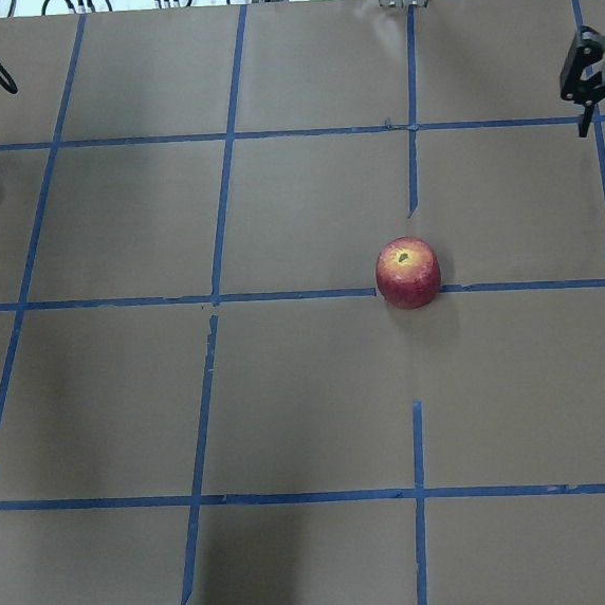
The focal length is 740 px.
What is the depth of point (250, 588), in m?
0.76
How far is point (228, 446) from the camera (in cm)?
81.9
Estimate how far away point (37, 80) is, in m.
1.05
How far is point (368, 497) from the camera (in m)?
0.78
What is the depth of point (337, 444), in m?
0.81
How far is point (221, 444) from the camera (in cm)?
82.2
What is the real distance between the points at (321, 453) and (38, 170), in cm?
55.5
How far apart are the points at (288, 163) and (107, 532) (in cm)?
49.4
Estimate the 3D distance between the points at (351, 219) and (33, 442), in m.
0.45
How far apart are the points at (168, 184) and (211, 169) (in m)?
0.06
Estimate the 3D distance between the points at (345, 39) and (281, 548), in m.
0.69
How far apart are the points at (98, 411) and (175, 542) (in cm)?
17.8
